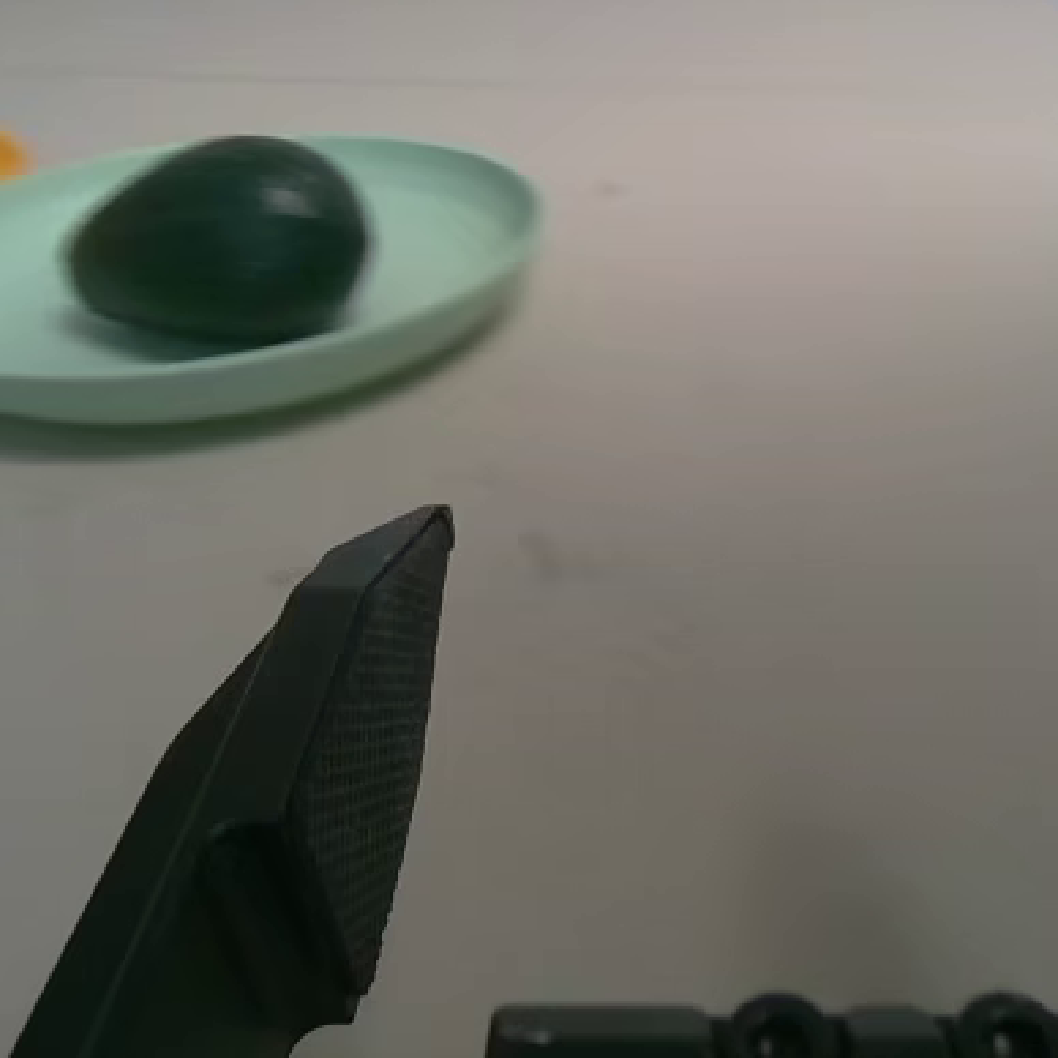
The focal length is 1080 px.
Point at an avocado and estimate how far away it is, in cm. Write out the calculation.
Pixel: (219, 235)
Edge pixels: (72, 242), (369, 242)
Apparent span = 369 - 72 = 297 px
Real span ≈ 7.1 cm
Distance = focal length * real span / apparent span = 1080 * 7.1 / 297 = 25.8 cm
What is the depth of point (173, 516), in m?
0.229
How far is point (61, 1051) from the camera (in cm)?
6.3
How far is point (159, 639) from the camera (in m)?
0.199
